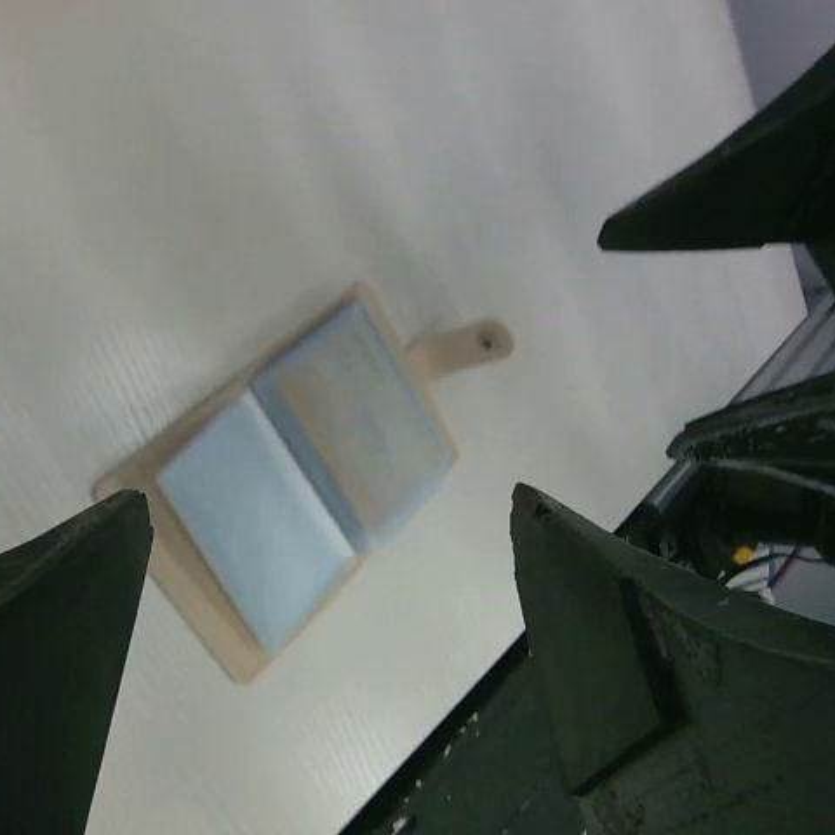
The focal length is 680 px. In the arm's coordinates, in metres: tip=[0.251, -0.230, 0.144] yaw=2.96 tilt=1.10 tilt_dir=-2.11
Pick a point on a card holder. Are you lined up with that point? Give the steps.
Card holder: pixel (305, 461)
Where the gripper would land, going straight down: (131, 501)
Error right in the picture ~ 0.072 m
Error up in the picture ~ 0.017 m
Picture right, in the arm's axes = (cos(yaw), sin(yaw)) = (cos(2.96), sin(2.96)) = (-0.984, 0.181)
Picture up, in the arm's axes = (-sin(yaw), cos(yaw)) = (-0.181, -0.984)
Move = error right * picture right + error up * picture up = 0.072 * (-0.984, 0.181) + 0.017 * (-0.181, -0.984) = (-0.074, -0.004) m
New position = tip + move = (0.251, -0.230) + (-0.074, -0.004) = (0.177, -0.234) m
Length of the move = sqrt((-0.074)**2 + (-0.004)**2) = 0.074 m
Lined up (within 0.02 m)? 0.074 >= 0.02, so no
